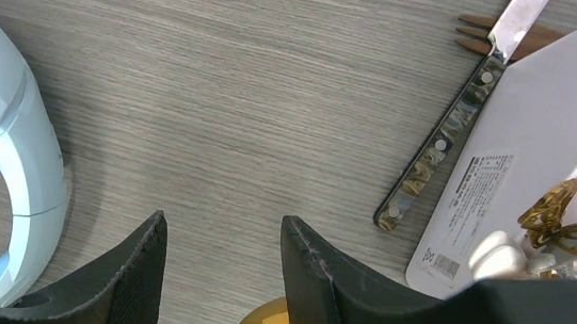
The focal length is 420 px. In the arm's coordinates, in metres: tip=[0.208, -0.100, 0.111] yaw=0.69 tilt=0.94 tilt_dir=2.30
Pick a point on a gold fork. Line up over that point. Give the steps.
Gold fork: at (540, 35)
Going straight down, the gripper lands at: (237, 214)
Offset right in the picture ≈ 0.174 m
Offset up in the picture ≈ 0.102 m
Picture right, in the arm's axes = (cos(yaw), sin(yaw)) = (cos(0.69), sin(0.69)) = (0.771, 0.637)
Picture up, in the arm's axes = (-sin(yaw), cos(yaw)) = (-0.637, 0.771)
Move = offset right × picture right + offset up × picture up = 0.174 × (0.771, 0.637) + 0.102 × (-0.637, 0.771) = (0.069, 0.189) m
Target = tip + move = (0.208, -0.100) + (0.069, 0.189) = (0.277, 0.089) m
Distance to move = √(0.069² + 0.189²) = 0.201 m
Lined up before moving (within 0.02 m)? 0.201 ≥ 0.02, so no
